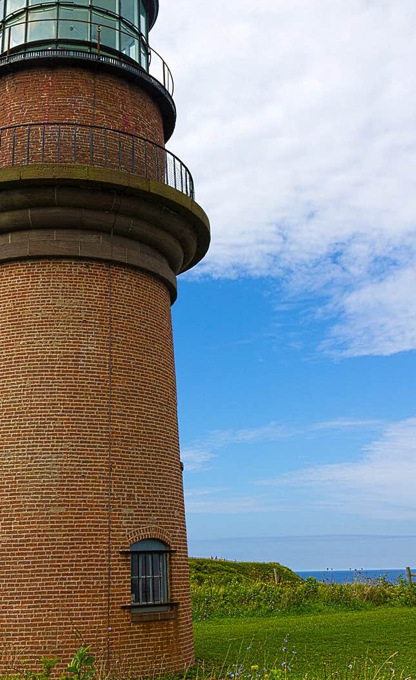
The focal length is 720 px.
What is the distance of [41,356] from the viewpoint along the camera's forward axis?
11751mm

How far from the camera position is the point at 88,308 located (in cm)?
1215

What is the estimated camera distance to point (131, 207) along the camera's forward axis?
12.4 meters

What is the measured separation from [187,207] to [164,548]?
595 centimetres

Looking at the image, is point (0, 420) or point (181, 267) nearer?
point (0, 420)

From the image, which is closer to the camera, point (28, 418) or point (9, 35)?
point (28, 418)

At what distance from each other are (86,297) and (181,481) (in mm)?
3846

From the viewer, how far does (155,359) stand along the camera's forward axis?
12.9 metres

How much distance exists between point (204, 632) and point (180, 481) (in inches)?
272

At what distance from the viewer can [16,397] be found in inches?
456

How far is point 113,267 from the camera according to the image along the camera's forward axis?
12.6 m

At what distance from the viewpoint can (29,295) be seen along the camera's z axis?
12041mm

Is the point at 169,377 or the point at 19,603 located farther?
the point at 169,377

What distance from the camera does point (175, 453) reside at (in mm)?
13132

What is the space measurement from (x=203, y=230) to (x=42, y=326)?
3883 mm

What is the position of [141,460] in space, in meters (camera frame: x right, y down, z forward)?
(-1.10, 1.98, 12.05)

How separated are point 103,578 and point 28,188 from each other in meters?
6.39

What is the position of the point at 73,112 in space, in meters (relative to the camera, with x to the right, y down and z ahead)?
(-2.48, -4.20, 13.00)

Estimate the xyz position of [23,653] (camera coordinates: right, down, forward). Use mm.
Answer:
(-2615, 4431, 10444)

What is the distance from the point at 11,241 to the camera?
12.3 meters

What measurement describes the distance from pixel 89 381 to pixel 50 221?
282 centimetres
